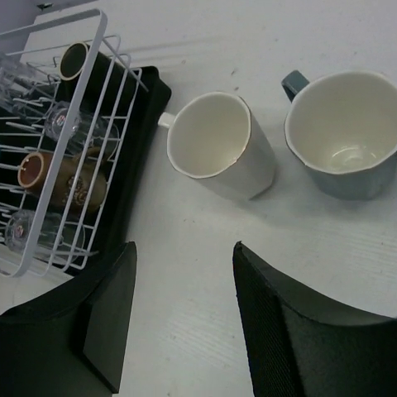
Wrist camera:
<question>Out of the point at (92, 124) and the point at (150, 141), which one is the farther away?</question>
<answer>The point at (150, 141)</answer>
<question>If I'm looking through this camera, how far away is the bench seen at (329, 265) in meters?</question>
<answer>Approximately 0.311m</answer>
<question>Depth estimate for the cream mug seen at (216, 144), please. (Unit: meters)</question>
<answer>Approximately 0.326m</answer>
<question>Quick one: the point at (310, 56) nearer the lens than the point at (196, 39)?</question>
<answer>Yes</answer>
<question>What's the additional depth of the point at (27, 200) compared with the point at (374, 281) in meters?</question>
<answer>Approximately 0.193m</answer>
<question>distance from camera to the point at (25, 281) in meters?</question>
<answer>Approximately 0.509m</answer>
